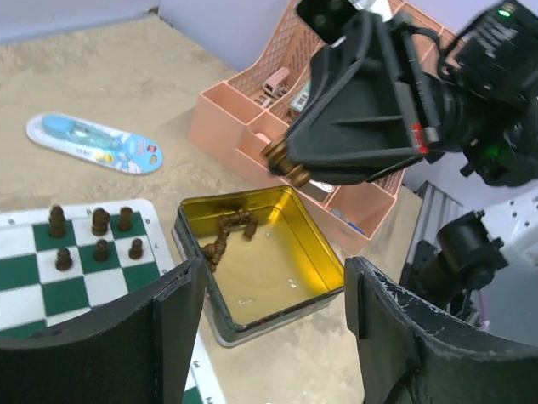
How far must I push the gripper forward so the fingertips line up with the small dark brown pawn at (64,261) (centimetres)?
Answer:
The small dark brown pawn at (64,261) is 12.2 centimetres ahead.
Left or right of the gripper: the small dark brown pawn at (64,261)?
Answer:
My answer: left.
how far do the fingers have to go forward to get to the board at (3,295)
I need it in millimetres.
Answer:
Around 82 millimetres forward.
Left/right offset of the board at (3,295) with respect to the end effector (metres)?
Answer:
Roughly 0.267 metres left.
